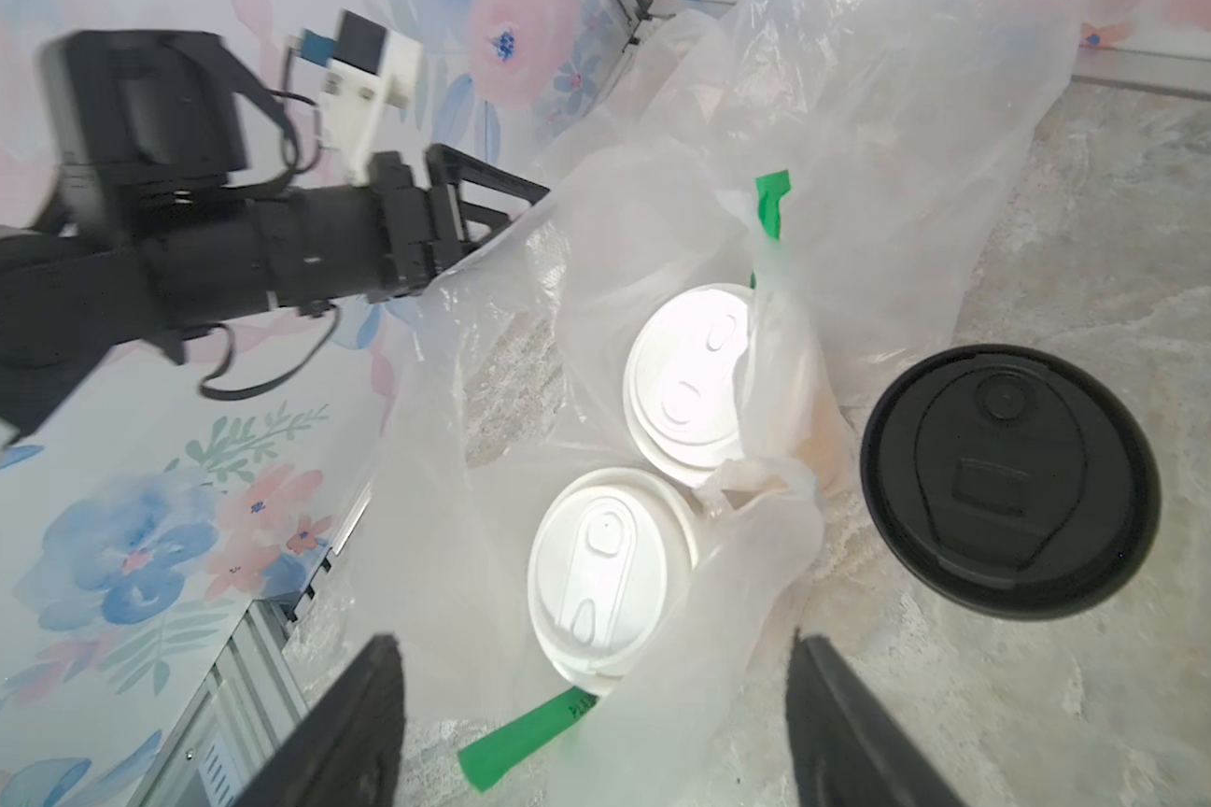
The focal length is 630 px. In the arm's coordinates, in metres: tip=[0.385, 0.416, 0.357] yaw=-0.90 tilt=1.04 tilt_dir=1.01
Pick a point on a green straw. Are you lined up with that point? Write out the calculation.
Green straw: at (507, 745)
Spot straight below the gripper: (904, 675)
Gap right in the picture ≈ -0.110 m
Gap up in the picture ≈ -0.021 m
Picture right, in the arm's axes = (cos(yaw), sin(yaw)) = (cos(-0.90), sin(-0.90)) = (0.622, -0.783)
Picture up, in the arm's axes = (-sin(yaw), cos(yaw)) = (0.783, 0.622)
Move = gap right * picture right + gap up * picture up = -0.110 * (0.622, -0.783) + (-0.021) * (0.783, 0.622) = (-0.085, 0.073) m
Target = tip + move = (0.385, 0.416) + (-0.085, 0.073) = (0.300, 0.489) m
Length of the move = sqrt((-0.085)^2 + 0.073^2) = 0.112 m
Lined up (within 0.02 m)? 0.112 >= 0.02, so no
